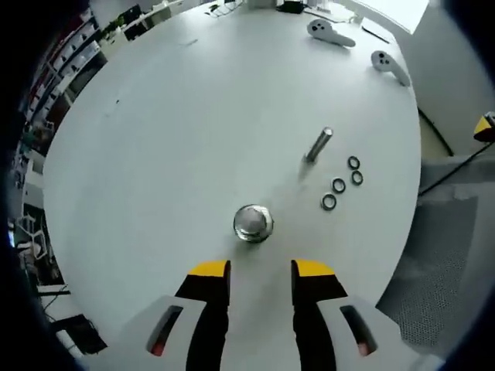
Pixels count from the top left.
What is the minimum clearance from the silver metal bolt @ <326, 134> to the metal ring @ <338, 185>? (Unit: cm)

3 centimeters

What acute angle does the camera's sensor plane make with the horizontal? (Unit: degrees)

16 degrees

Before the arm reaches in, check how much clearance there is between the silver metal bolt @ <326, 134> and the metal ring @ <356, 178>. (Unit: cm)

5 centimeters

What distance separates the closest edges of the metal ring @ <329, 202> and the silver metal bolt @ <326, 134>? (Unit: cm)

4 centimeters

